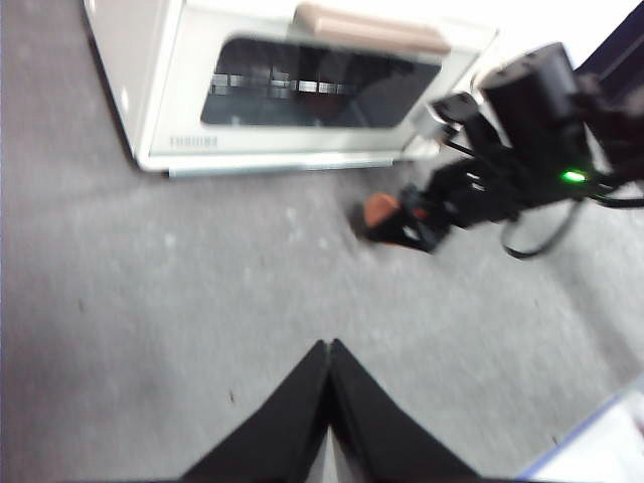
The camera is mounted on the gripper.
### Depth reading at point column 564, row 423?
468 mm

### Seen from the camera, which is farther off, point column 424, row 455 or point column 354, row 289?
Point column 354, row 289

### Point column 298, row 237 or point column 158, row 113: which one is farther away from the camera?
Point column 298, row 237

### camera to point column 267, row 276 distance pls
406 mm

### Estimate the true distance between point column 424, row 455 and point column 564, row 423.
484 mm

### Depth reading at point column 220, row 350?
350 mm

